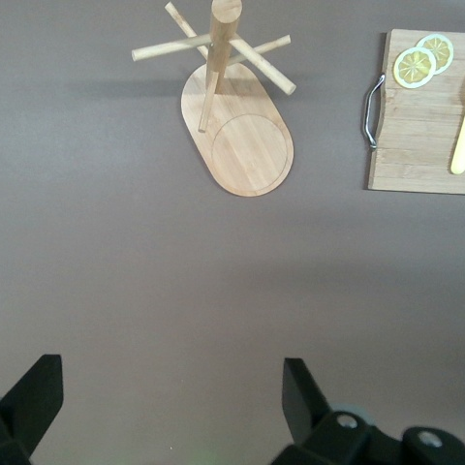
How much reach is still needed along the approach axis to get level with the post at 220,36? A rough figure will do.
19 cm
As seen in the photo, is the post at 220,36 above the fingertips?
yes
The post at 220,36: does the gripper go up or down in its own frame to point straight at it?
up
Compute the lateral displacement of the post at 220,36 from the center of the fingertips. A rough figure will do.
3 cm to the right
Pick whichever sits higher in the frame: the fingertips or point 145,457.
the fingertips
